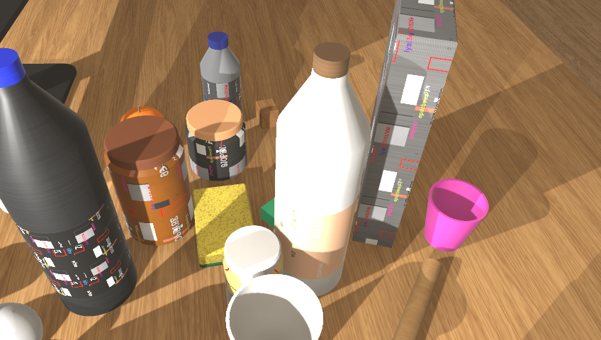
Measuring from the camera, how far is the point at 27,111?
36.8cm

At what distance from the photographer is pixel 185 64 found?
0.911 meters

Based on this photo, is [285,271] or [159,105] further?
[159,105]

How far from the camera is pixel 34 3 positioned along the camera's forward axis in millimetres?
1048

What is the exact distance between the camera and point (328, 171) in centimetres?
41.9

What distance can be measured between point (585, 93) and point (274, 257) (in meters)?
0.762

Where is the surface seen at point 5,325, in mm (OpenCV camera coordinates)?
(-288, 152, 462)

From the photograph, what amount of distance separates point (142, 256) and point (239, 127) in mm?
213

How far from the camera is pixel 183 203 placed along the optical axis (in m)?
0.585

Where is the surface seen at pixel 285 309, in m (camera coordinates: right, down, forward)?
(-0.015, 0.145, 0.491)

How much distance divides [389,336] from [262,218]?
0.739ft

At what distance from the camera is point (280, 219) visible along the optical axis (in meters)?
0.499

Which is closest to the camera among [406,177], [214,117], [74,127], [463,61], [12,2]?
[74,127]

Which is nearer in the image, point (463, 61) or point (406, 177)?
point (406, 177)

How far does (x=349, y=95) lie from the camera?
0.400m

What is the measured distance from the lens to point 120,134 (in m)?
0.535

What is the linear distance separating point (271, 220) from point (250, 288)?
0.182 m
